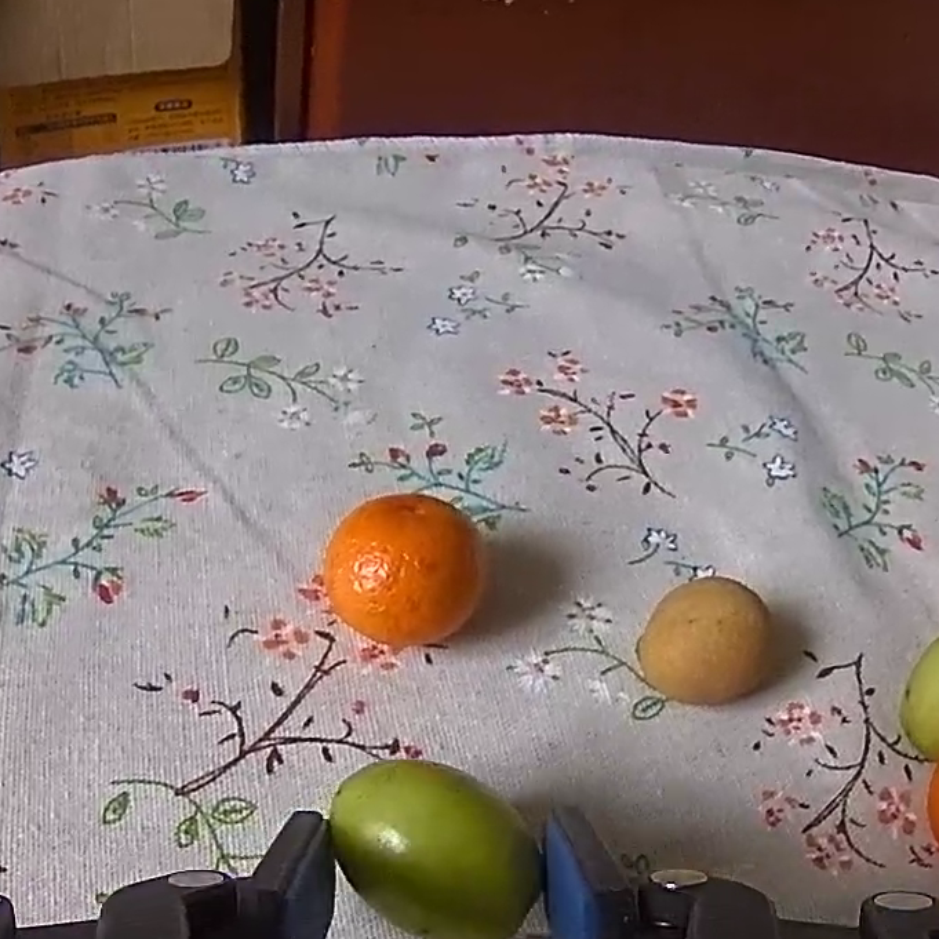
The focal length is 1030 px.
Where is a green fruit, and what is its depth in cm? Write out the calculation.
Location: (436, 867)
Edges: (338, 788), (529, 915)
Apparent size = √((529 − 338)² + (915 − 788)²) = 229 px
Real size ≈ 3.3 cm
Depth = focal length × real size / apparent size = 1030 × 3.3 / 229 = 14.8 cm
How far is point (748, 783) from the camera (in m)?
0.204
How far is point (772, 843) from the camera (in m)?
0.195
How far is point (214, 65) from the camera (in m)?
0.439
